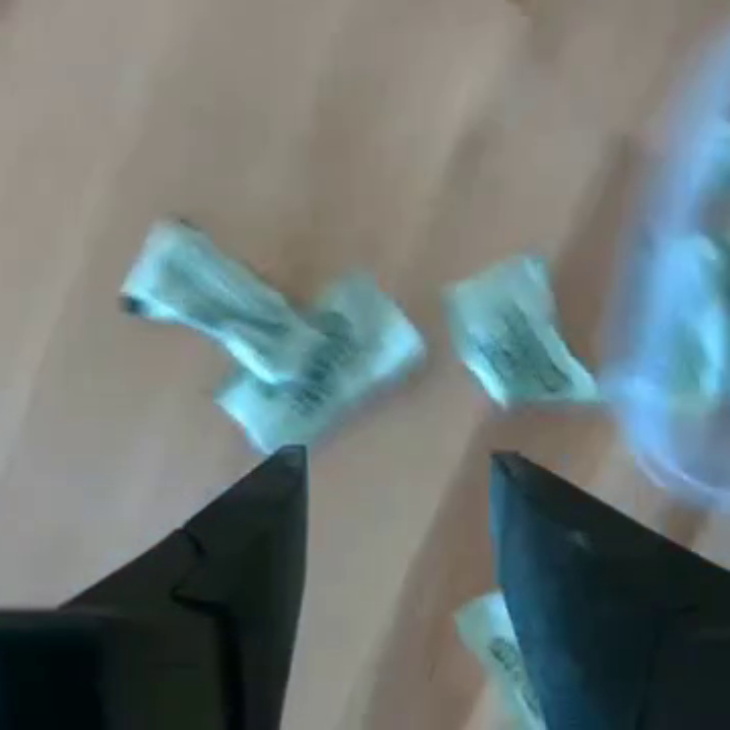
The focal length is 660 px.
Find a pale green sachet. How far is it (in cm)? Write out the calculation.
Position in the image: (368, 353)
Opposite edges: (246, 433), (397, 306)
Size in the image = sqrt((397 - 246)**2 + (433 - 306)**2) = 197 px
True size ~ 6.1 cm
Depth = focal length * true size / size in the image = 660 * 6.1 / 197 = 20.4 cm
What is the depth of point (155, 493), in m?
0.210
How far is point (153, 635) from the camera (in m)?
0.044
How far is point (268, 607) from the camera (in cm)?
7.6
